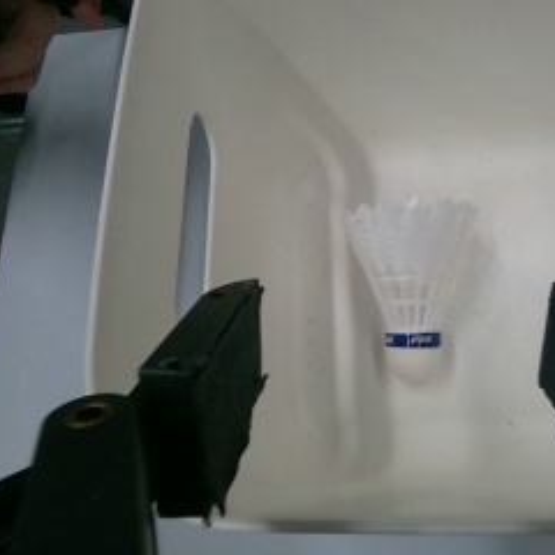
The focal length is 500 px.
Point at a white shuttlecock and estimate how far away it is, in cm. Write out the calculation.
Location: (410, 237)
Endpoints: (411, 202), (411, 348)
Size in pixels = 348 - 202 = 146 px
Actual size ≈ 6.7 cm
Distance from the camera = focal length · actual size / size in pixels = 500 · 6.7 / 146 = 22.9 cm
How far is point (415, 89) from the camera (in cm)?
24.4
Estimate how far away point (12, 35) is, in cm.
22.9
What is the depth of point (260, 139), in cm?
22.3
